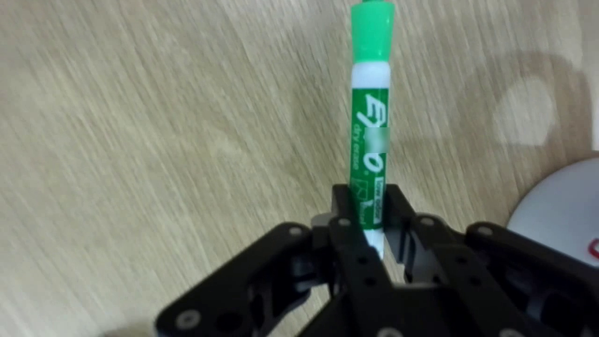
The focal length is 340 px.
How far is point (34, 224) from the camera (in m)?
0.20
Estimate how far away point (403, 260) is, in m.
0.14
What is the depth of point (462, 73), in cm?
17.4
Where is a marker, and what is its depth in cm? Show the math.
Position in the image: (371, 156)
Edges: (350, 129), (388, 129)
Apparent size = 388 − 350 = 38 px
Physical size ≈ 1.6 cm
Distance = focal length × physical size / apparent size = 340 × 1.6 / 38 = 14.3 cm
